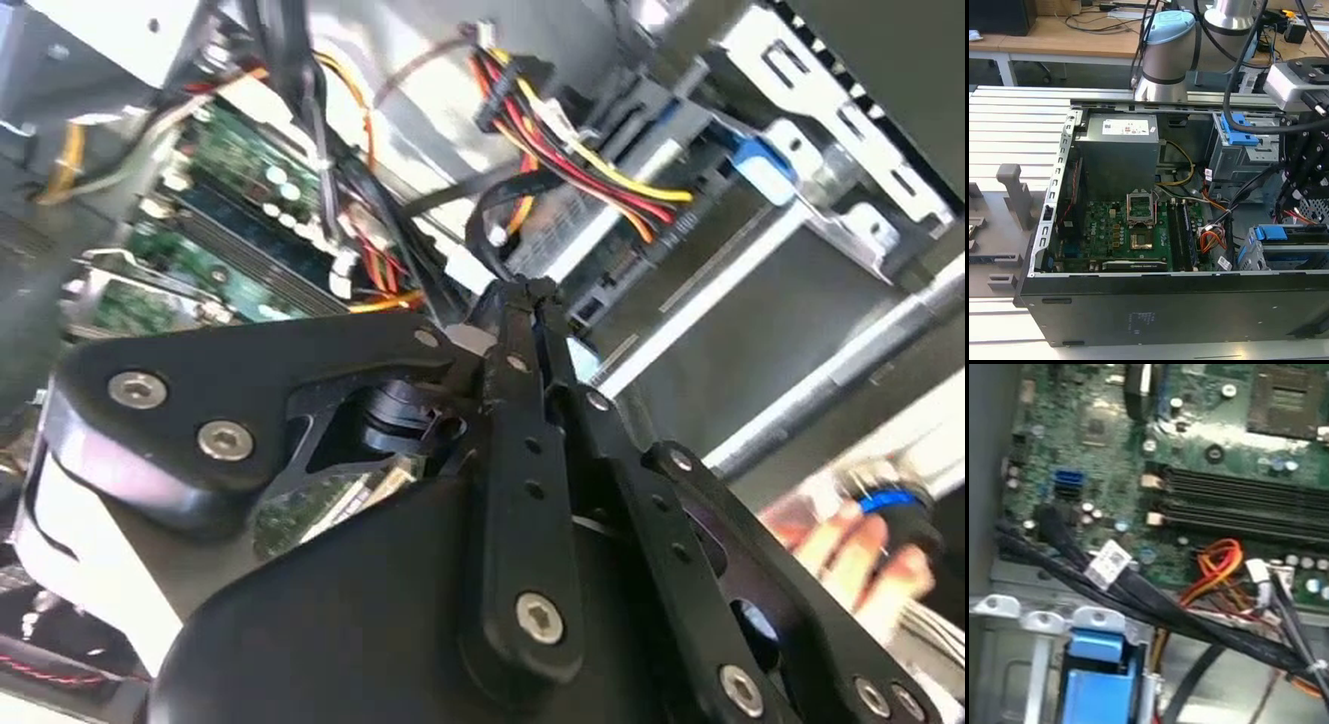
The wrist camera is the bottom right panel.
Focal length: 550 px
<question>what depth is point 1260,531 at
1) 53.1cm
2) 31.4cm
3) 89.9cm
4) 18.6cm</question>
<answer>2</answer>
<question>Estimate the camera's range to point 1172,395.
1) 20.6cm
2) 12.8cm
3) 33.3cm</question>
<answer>3</answer>
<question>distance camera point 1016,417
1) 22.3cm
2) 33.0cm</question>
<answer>2</answer>
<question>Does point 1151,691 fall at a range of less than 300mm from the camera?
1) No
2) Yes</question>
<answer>2</answer>
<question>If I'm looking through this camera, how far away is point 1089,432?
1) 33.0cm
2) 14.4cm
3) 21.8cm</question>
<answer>1</answer>
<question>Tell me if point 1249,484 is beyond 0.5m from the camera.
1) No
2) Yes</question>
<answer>1</answer>
